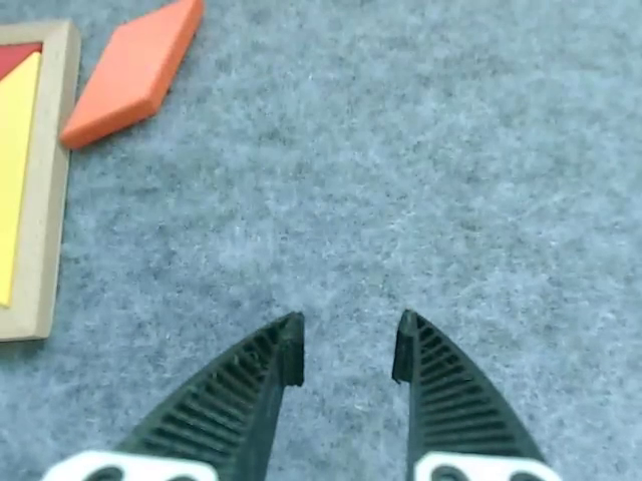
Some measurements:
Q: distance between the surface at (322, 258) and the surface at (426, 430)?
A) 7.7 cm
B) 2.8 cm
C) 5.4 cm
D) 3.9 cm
A
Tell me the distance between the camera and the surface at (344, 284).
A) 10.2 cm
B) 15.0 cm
B
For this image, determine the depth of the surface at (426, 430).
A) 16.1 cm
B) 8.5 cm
B
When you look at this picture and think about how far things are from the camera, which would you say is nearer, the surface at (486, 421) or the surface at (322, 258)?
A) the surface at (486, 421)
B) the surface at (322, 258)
A
